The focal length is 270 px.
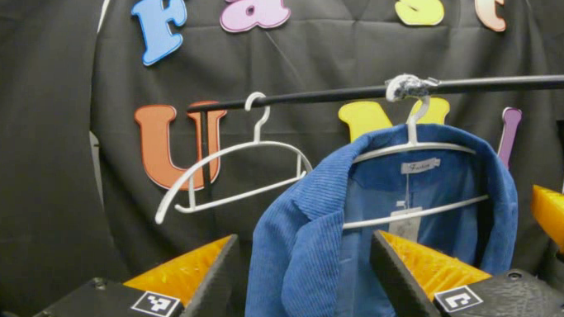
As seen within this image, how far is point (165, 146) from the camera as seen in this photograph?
73.4cm

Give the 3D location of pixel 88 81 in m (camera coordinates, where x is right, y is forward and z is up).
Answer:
(-0.643, 0.660, 0.253)

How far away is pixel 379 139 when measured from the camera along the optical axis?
261 mm

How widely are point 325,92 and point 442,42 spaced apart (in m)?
0.607

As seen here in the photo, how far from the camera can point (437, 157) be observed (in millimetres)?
268

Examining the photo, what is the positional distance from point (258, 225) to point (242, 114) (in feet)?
1.609

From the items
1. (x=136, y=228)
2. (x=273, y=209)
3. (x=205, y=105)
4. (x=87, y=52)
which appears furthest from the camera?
(x=136, y=228)

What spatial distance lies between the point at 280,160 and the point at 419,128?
1.597ft

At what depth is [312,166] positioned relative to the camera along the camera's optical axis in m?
0.721

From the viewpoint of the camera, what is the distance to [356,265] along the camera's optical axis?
0.885ft

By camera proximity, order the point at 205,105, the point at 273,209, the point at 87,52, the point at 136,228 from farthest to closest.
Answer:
the point at 136,228 → the point at 87,52 → the point at 205,105 → the point at 273,209

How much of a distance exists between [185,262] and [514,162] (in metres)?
0.989

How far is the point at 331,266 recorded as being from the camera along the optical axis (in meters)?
0.211

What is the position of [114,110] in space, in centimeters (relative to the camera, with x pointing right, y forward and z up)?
(-55.1, 72.3, 15.5)

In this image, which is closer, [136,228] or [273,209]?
[273,209]

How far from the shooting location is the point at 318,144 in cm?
71.1

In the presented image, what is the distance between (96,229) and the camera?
67.7 centimetres

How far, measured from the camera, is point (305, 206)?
23.5 centimetres

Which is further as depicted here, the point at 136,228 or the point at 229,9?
the point at 136,228

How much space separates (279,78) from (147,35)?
0.473 metres

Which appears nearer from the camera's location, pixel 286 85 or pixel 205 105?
pixel 205 105

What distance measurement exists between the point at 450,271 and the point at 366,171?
19.7 cm

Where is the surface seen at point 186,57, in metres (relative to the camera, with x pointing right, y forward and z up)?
(-0.290, 0.689, 0.327)
